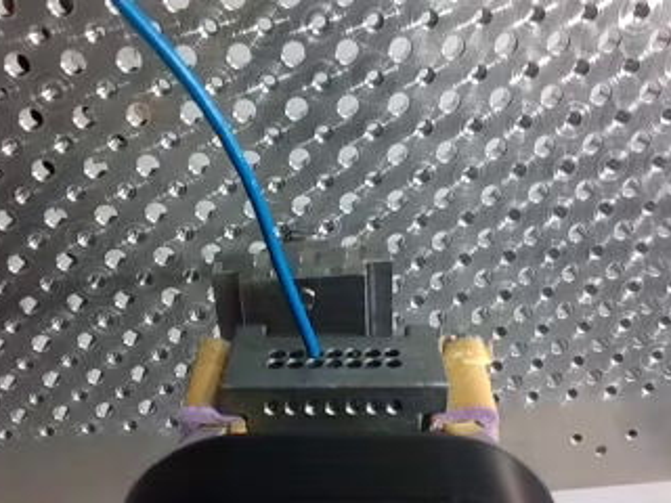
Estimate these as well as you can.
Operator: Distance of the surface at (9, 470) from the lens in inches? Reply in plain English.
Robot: The distance from the camera to the surface at (9, 470) is 12.3 in.
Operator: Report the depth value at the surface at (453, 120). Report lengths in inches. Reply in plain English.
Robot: In camera coordinates, the surface at (453, 120) has a depth of 9.9 in.
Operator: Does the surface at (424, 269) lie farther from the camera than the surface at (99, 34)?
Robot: yep
